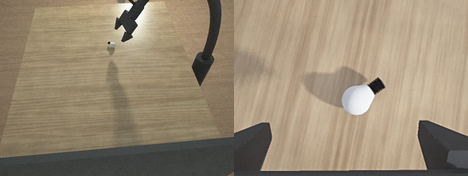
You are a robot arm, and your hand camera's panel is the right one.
Between the bulb near (361, 96) and the point at (240, 18), the more distant from the lens is the point at (240, 18).
The 3D distance between the bulb near (361, 96) and the point at (392, 166) comes to 3.0in.
The point at (354, 10) and the point at (353, 21) are 0.5in apart.
